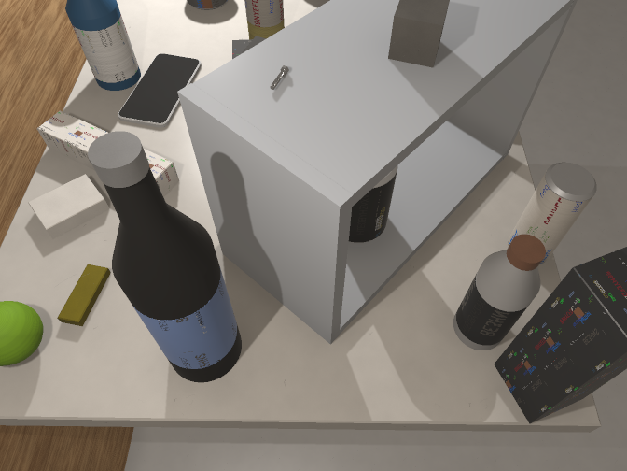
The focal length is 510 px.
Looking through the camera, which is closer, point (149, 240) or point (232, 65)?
point (149, 240)

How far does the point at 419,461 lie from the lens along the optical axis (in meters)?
1.18

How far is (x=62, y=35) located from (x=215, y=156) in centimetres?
59.4

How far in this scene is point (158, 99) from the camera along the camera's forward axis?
761mm

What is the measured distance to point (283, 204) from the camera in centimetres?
41.0

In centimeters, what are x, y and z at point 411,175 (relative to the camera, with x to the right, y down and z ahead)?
(13.1, -8.1, 67.0)

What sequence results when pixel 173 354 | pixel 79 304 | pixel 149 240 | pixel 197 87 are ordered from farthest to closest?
pixel 79 304
pixel 173 354
pixel 197 87
pixel 149 240

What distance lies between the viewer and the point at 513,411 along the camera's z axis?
508 millimetres

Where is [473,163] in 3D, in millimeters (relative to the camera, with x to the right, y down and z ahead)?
(220, -99, 683)

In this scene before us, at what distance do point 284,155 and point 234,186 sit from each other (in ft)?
0.32

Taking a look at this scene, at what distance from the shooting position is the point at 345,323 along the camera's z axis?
0.55 meters

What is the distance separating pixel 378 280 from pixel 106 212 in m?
0.35

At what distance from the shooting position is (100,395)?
522 millimetres

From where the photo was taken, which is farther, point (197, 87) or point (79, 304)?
point (79, 304)

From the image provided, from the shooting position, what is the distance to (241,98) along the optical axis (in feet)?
1.35

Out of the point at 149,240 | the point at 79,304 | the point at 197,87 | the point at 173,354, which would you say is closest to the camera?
the point at 149,240

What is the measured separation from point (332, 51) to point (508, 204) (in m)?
0.34

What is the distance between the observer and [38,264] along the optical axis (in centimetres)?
61.0

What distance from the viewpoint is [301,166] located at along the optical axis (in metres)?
0.37

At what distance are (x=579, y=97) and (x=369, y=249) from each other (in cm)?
172.4

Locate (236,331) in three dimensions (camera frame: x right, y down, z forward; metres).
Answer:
(-0.077, 0.096, 0.513)

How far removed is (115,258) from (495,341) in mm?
382
